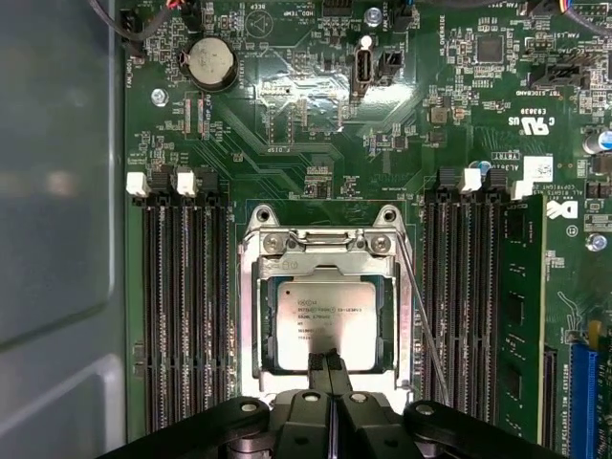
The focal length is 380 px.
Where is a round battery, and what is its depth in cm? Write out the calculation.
Pixel: (208, 62)
Edges: (192, 44), (232, 84)
Size in the image = √((232 − 192)² + (84 − 44)²) = 57 px
Real size ≈ 2.4 cm
Distance from the camera = focal length × real size ÷ size in the image = 380 × 2.4 ÷ 57 = 16.0 cm
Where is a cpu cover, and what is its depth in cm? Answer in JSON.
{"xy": [325, 258], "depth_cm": 16.2}
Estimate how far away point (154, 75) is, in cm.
16.8
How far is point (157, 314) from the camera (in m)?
0.17
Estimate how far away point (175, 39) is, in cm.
16.7
